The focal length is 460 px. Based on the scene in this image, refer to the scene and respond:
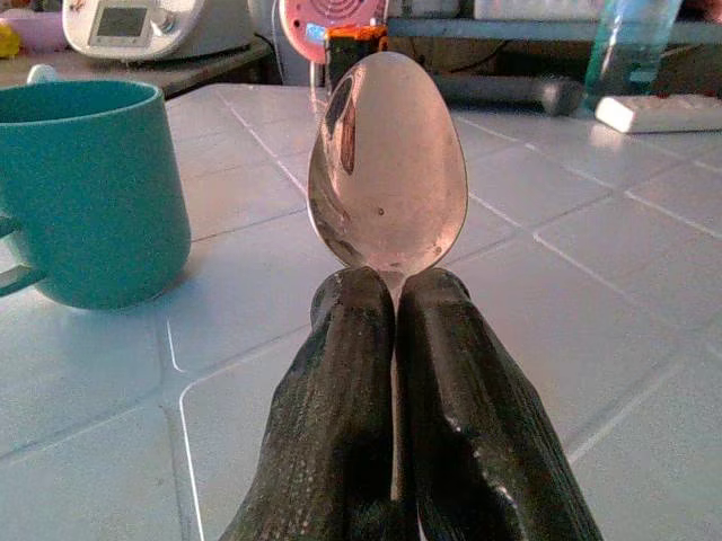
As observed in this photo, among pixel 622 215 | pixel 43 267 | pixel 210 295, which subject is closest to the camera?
pixel 43 267

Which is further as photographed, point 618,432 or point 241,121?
point 241,121

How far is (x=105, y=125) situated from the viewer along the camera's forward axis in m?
0.168

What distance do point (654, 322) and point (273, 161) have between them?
29.6 cm

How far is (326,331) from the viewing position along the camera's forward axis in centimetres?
7.1

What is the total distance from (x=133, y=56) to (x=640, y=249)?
2.507 feet

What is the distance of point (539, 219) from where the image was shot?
0.293 m

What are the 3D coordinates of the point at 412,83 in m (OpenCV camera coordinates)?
(0.013, -0.046, 0.116)

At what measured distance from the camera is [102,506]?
140mm

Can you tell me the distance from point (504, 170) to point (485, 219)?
90mm

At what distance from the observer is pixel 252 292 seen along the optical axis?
230mm

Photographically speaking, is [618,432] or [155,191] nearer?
[618,432]

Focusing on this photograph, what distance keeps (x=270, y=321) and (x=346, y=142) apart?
4.61 inches

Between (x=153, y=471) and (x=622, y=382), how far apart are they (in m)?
0.174

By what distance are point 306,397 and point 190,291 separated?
0.188 metres

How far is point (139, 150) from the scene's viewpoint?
0.182m

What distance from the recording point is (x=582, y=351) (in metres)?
0.194

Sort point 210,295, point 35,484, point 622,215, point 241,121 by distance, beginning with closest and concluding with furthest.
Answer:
point 35,484 → point 210,295 → point 622,215 → point 241,121

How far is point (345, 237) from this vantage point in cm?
12.0

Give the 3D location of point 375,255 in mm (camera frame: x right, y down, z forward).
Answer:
(4, -2, 118)

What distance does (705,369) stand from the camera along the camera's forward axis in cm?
18.5

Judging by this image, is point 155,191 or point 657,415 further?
point 155,191

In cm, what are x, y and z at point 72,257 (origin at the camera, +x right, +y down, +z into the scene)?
(-11.7, -0.3, 18.6)
